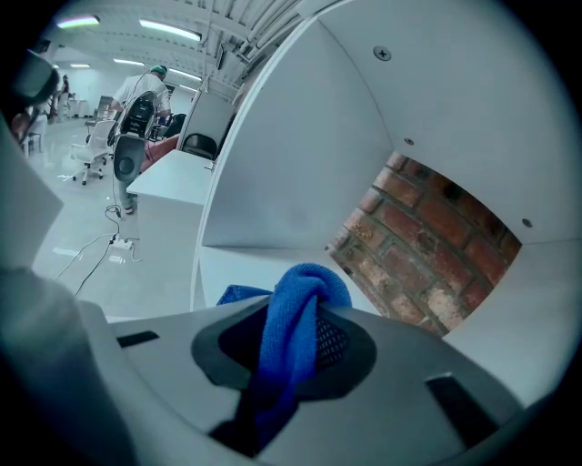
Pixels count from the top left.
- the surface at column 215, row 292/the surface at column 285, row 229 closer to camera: surface at column 215, row 292
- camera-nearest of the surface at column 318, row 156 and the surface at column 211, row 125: surface at column 318, row 156
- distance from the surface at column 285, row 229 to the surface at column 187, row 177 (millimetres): 1005
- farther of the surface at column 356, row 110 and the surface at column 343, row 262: surface at column 343, row 262
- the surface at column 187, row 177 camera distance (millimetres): 796
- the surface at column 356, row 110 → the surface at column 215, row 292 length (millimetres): 222
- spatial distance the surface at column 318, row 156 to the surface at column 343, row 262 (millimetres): 274
